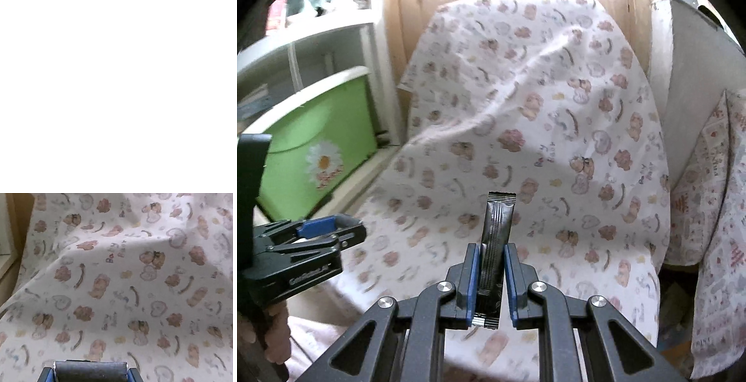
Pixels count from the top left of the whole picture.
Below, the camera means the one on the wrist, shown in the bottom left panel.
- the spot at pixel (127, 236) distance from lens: 28 centimeters.
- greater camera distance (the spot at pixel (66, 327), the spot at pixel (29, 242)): The spot at pixel (29, 242).
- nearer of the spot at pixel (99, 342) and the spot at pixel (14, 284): The spot at pixel (99, 342).
